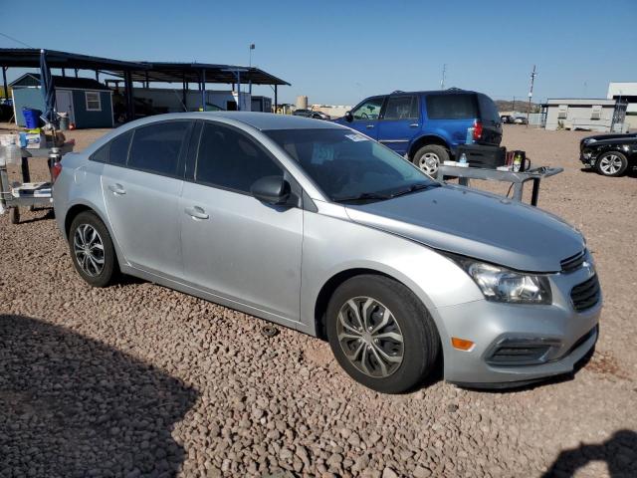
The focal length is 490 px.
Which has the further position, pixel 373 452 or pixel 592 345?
pixel 592 345

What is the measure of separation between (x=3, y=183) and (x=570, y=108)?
202 feet

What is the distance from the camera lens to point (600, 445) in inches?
103

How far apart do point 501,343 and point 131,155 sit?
3.30 meters

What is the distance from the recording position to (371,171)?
3854 mm

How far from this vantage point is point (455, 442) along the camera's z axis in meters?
2.66

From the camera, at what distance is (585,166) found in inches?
618

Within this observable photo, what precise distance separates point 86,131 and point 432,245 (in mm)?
29970

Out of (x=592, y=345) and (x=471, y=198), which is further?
(x=471, y=198)

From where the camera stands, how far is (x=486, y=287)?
2668 millimetres

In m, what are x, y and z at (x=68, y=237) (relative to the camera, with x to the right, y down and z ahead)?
(-2.40, -0.01, 4.72)

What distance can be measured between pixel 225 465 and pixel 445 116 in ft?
31.4

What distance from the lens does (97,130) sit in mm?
29969

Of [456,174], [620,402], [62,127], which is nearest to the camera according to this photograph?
[620,402]

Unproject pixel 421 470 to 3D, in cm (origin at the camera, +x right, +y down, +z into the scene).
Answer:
(51, 115, 244)

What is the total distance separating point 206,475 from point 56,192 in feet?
11.3

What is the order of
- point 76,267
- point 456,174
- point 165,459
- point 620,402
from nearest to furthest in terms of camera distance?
point 165,459, point 620,402, point 76,267, point 456,174

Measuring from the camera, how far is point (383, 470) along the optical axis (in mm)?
2434

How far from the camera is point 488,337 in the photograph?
263 centimetres

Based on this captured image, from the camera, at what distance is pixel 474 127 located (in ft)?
33.4

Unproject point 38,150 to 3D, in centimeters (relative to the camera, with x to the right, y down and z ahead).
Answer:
(-405, -127, 711)

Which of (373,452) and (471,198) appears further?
(471,198)

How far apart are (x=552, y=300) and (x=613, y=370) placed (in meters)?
1.10
